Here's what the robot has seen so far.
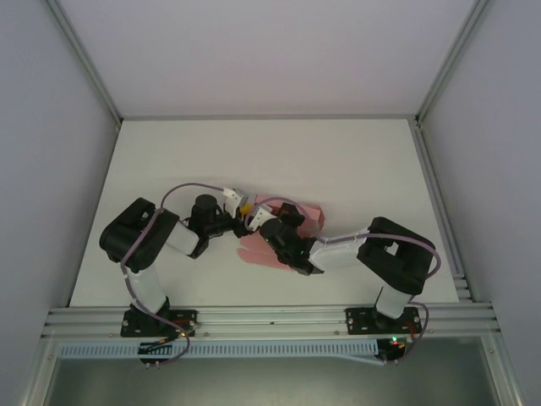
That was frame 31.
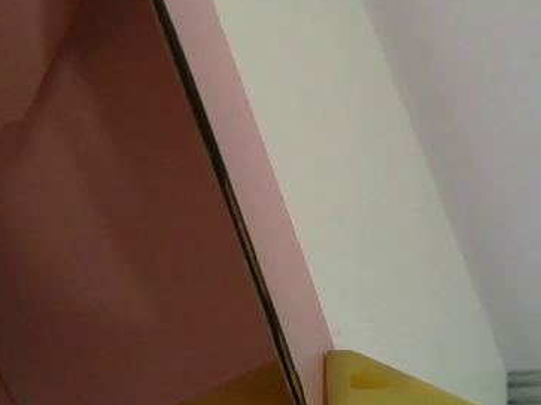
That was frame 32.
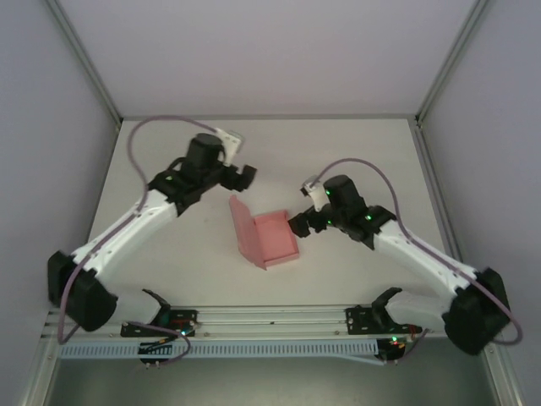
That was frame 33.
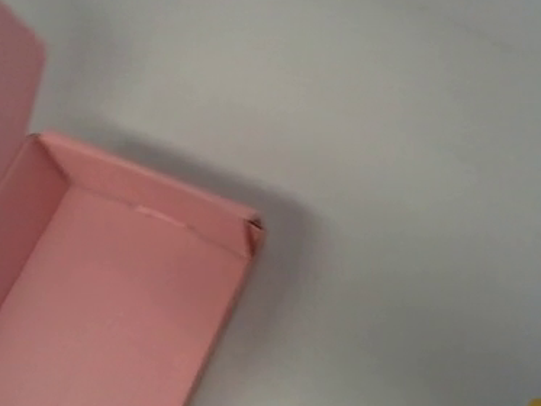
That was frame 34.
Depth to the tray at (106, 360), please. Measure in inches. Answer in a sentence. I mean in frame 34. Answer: The camera is separated from the tray at (106, 360) by 9.3 inches.
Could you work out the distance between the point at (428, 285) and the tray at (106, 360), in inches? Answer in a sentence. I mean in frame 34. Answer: The tray at (106, 360) lies at a distance from the point at (428, 285) of about 5.5 inches.
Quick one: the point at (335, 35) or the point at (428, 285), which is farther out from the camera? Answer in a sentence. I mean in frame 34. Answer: Measured from the camera, the farther of the point at (428, 285) and the point at (335, 35) is the point at (335, 35).
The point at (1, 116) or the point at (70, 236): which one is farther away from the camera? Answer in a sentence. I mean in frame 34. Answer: In terms of distance to the camera, between the point at (1, 116) and the point at (70, 236) the larger belongs to the point at (70, 236).
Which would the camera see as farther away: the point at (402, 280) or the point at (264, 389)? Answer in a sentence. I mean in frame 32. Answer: Looking at the point at (402, 280) and the point at (264, 389), the one further back is the point at (402, 280).
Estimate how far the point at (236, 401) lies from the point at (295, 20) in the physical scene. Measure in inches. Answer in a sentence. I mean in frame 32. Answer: distance from the point at (295, 20) to the point at (236, 401) is roughly 12.1 inches
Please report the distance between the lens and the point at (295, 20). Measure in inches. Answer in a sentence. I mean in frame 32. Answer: The point at (295, 20) has a depth from the camera of 13.9 inches.
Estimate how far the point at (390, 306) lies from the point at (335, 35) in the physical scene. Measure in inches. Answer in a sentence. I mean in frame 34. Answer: distance from the point at (335, 35) to the point at (390, 306) is roughly 5.4 inches
